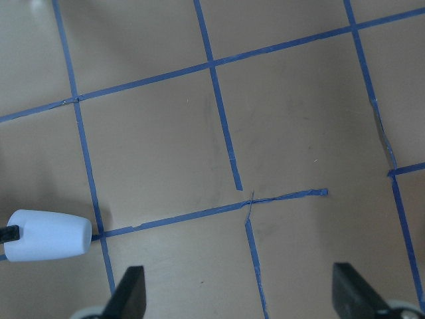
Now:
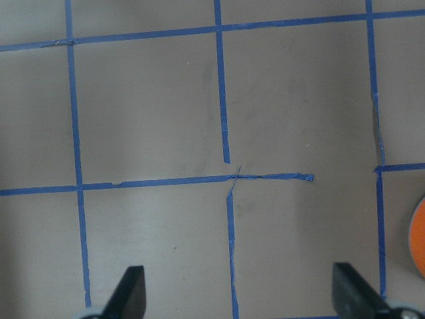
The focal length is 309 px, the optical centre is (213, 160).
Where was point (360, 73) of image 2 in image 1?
[355, 83]
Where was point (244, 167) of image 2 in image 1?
[257, 192]
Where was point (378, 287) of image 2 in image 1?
[415, 293]
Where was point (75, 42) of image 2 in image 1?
[80, 99]
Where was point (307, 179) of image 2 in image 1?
[321, 194]
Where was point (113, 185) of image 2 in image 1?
[133, 228]
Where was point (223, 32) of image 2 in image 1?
[216, 67]
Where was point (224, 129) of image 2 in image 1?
[231, 158]
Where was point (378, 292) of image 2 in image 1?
[416, 299]
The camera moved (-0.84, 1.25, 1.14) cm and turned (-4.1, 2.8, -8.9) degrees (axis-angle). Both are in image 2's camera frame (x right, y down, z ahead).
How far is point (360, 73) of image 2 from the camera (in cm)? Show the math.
In image 1: (355, 83)
Lens distortion: small
With the camera's turn undone = (355, 83) rotated by (4.1, -2.8, 8.9) degrees = (351, 83)
Disparity in y = 83 - 73 = 10 px
Pixels from centre = 83 - 160 = -77 px
Depth = (focal length * move down - pixels from centre * move ahead) / disparity = (309 * 1.25 - (-77) * 1.14) / 10 = (386.25 - (-87.78)) / 10 = 474.03 / 10 = 47.4 cm
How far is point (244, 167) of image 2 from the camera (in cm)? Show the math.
In image 1: (257, 192)
Lens distortion: small
With the camera's turn undone = (257, 192) rotated by (4.1, -2.8, 8.9) degrees = (238, 175)
Disparity in y = 175 - 167 = 8 px, too small to triangulate
Depth: about 49.3 cm
